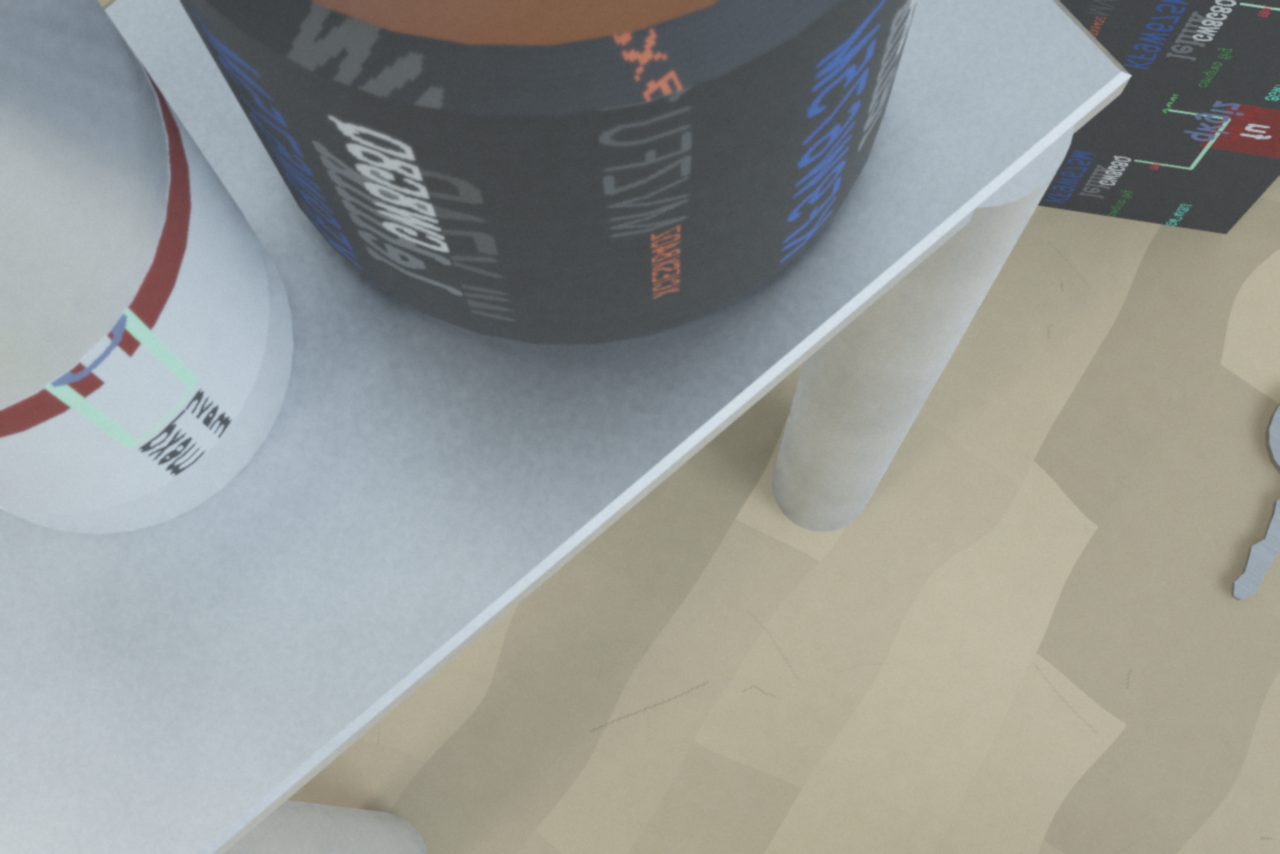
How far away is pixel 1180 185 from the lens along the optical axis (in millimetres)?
478

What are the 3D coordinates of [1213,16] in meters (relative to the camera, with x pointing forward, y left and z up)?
(0.387, -0.109, 0.078)

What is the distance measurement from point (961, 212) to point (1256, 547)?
274mm

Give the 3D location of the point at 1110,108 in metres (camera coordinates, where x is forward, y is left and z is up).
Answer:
(0.439, -0.101, 0.068)

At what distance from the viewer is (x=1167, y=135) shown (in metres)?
0.449

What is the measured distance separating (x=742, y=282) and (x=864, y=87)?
0.124ft

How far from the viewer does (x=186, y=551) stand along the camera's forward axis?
0.772ft

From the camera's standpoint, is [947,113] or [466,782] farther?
[466,782]

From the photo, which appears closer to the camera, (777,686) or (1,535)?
(1,535)

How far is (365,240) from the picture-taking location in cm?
21.3

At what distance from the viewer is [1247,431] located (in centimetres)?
49.6

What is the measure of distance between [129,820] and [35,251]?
0.089m

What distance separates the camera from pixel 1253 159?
45.4 cm

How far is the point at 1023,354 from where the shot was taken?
501 millimetres

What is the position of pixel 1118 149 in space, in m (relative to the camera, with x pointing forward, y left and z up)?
(0.462, -0.108, 0.063)

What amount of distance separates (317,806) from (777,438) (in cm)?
17.0

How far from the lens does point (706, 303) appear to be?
228 millimetres

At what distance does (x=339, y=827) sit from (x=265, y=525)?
0.469ft

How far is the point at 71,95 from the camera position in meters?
0.163

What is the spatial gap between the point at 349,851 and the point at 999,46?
19.3cm

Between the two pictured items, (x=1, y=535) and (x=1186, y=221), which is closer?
(x=1, y=535)
